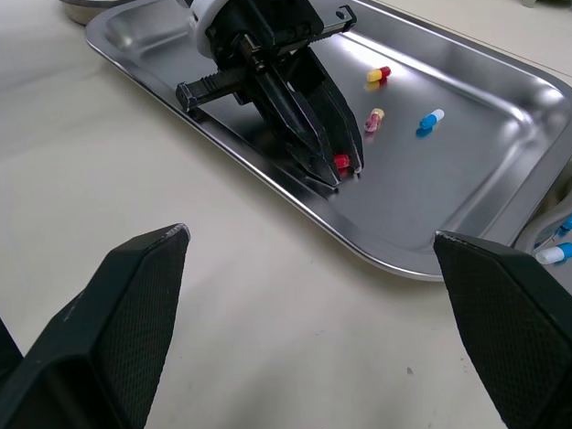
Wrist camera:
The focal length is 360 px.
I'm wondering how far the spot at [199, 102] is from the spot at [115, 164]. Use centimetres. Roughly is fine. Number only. 6
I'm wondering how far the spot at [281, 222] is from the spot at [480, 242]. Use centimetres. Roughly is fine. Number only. 11
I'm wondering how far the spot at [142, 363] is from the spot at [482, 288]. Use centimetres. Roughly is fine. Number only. 7
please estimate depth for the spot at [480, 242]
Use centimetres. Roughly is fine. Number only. 8
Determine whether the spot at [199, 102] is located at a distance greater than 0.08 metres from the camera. yes
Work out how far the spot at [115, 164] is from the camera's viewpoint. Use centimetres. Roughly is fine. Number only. 20
